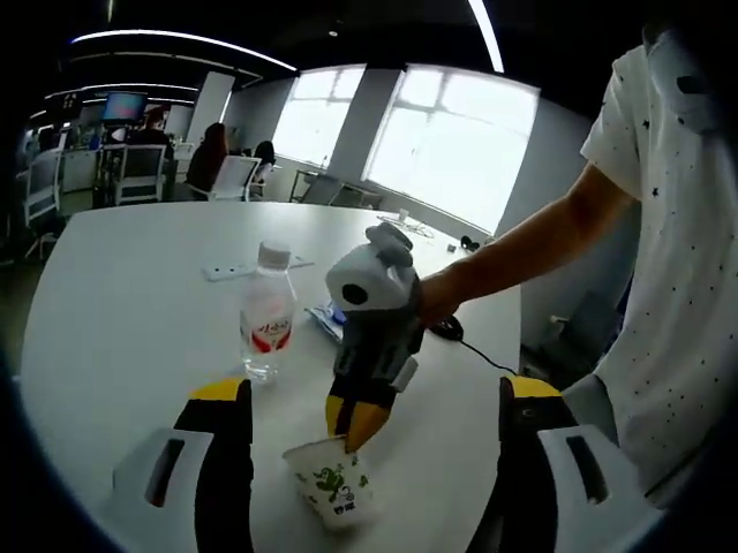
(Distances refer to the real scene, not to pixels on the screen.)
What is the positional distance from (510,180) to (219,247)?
2.507 m

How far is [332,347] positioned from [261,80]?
243.44 inches

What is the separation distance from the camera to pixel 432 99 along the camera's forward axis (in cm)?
229.7

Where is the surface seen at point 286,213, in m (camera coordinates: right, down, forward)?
(-0.389, -0.267, 0.993)

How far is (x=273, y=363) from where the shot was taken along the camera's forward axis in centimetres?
25.0

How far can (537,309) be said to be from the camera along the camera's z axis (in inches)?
80.72

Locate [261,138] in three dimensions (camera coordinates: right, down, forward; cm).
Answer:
(-226.9, -270.3, 389.9)

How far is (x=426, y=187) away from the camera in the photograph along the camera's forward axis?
2576 mm

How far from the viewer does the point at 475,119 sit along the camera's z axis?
210.2 centimetres

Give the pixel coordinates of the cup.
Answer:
(332, 485)

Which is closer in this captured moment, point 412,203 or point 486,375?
point 486,375

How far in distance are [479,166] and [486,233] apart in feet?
2.369

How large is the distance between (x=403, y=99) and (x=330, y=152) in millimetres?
1293

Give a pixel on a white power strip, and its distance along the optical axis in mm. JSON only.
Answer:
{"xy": [236, 272], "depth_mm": 456}

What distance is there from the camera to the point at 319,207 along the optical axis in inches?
51.78

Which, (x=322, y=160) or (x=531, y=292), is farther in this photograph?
(x=322, y=160)

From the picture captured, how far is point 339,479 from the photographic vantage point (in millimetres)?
139

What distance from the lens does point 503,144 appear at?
2.010 m

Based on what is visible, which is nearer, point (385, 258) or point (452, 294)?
point (385, 258)
